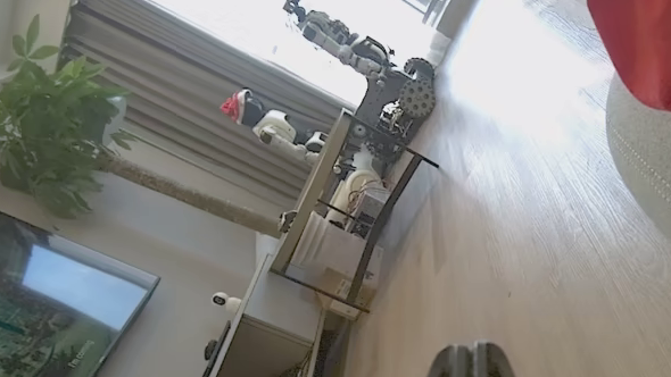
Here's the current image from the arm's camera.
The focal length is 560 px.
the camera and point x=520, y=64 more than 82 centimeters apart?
yes
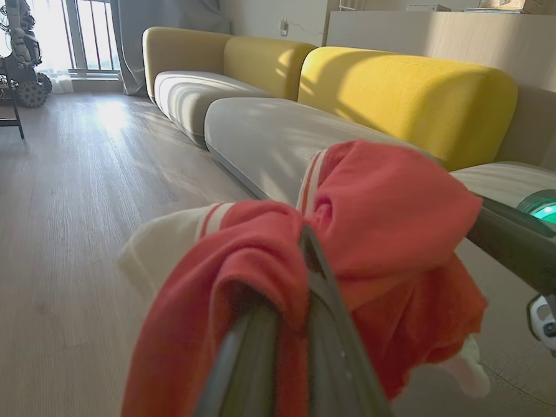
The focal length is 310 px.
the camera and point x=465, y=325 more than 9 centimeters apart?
yes
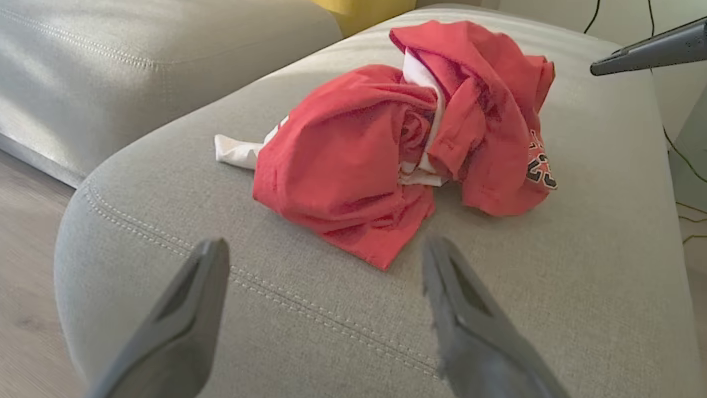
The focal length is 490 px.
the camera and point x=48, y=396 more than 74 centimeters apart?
no
